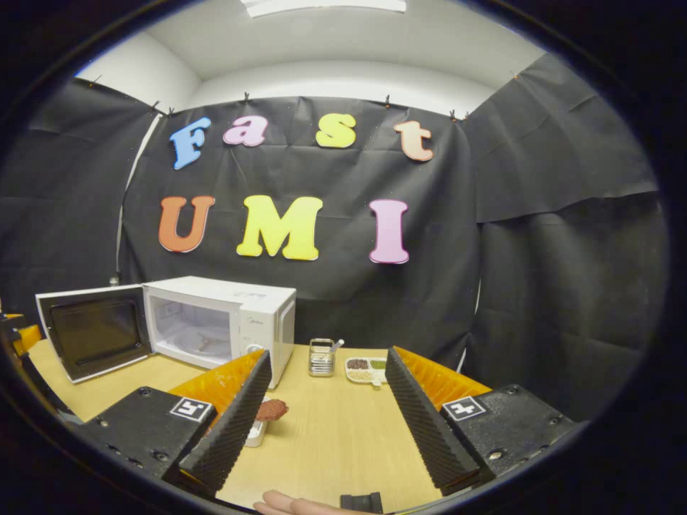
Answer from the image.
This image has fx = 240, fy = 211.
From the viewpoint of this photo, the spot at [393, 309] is 0.96 meters away.
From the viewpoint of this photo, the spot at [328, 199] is 0.99 meters away.
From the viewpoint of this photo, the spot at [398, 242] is 0.97 meters away.
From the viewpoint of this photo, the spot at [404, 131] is 1.02 meters away.
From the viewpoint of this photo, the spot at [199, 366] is 0.50 meters away.
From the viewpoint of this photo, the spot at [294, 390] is 0.50 meters away.
